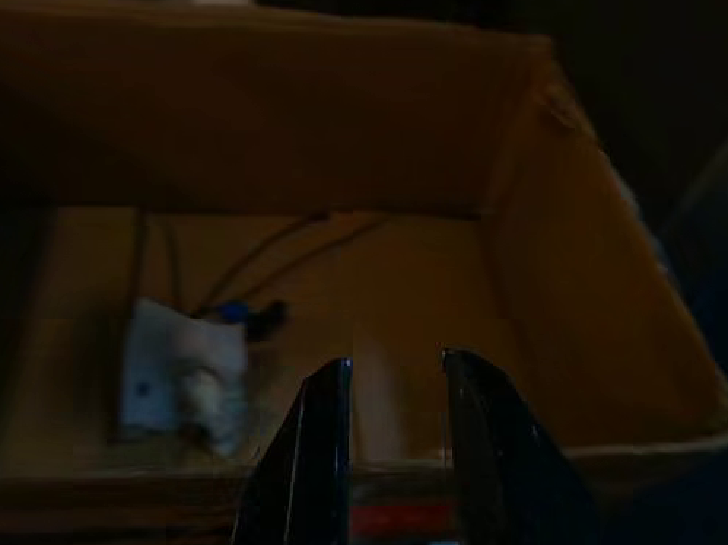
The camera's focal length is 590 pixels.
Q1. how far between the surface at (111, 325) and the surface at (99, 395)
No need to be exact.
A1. 57 mm.

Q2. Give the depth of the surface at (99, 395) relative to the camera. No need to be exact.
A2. 408 mm.

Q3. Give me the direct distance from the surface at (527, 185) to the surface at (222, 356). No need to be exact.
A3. 259 mm.

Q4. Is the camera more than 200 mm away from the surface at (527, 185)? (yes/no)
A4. Yes.

